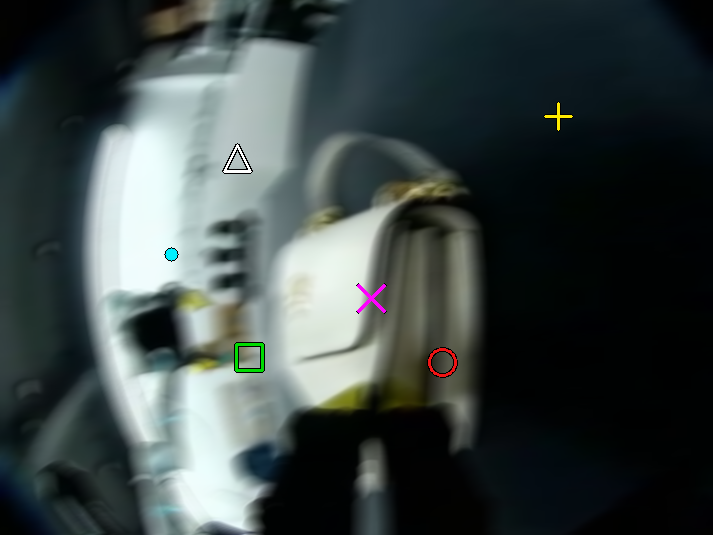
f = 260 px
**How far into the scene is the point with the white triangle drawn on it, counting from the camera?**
about 39.6 cm

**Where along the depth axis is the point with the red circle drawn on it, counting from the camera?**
about 12.4 cm

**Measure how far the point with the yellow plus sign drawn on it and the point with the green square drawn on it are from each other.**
about 289.2 cm

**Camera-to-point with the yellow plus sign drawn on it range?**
about 7.0 cm

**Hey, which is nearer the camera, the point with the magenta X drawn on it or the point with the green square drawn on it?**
the point with the magenta X drawn on it

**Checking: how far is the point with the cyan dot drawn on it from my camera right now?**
about 188.2 cm

